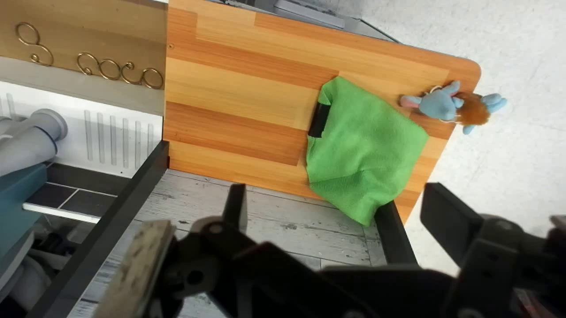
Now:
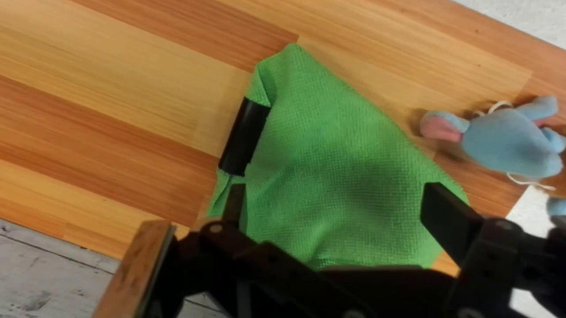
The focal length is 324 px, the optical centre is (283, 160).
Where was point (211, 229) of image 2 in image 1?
on the gripper
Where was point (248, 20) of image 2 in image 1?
[315, 66]
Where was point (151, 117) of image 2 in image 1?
[270, 119]
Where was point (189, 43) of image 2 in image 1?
[287, 81]
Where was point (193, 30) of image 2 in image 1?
[288, 75]
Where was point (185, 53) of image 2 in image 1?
[285, 86]
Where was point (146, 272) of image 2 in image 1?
on the gripper
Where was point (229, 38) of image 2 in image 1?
[307, 76]
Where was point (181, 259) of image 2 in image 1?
on the gripper
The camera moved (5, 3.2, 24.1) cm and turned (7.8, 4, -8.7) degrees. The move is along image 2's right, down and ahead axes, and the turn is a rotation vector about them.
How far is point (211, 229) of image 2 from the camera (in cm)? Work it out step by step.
In image 1: it moves with the camera, so can't triangulate
Depth ≈ 11.3 cm
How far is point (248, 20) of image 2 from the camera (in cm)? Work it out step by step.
In image 1: (315, 66)
Lens distortion: small
Without the rotation = (315, 66) rotated by (-7.8, -4, 8.7) degrees = (302, 116)
Disparity in y = 116 - 20 = 96 px
Pixels from centre = 116 - 160 = -44 px
Depth = (focal length × move down - pixels from centre × move ahead) / disparity = (324 × 3.2 - (-44) × 24.1) / 96 = (1036.8 - (-1060.4)) / 96 = 2097.2 / 96 = 21.8 cm
